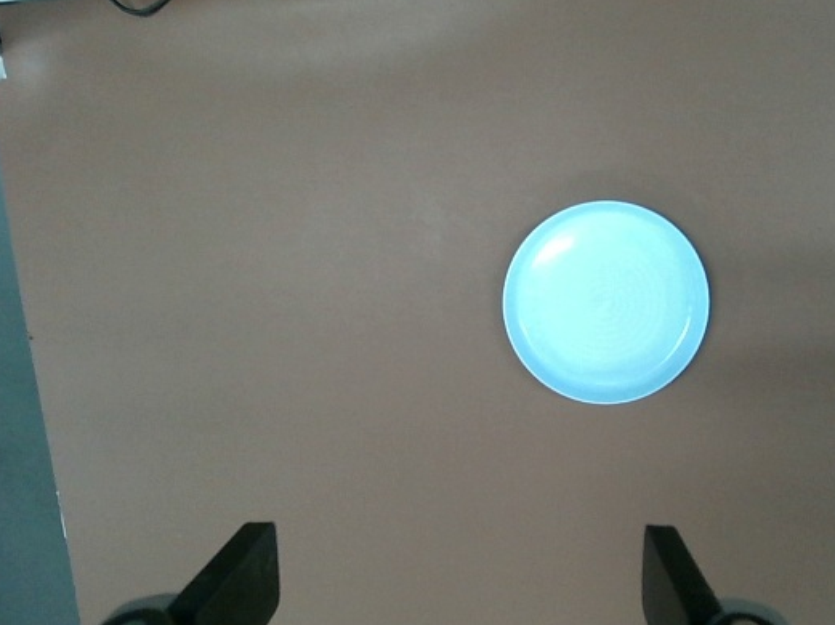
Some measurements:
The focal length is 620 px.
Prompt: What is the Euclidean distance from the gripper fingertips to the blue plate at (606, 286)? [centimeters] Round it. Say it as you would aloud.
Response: Forty-four centimetres

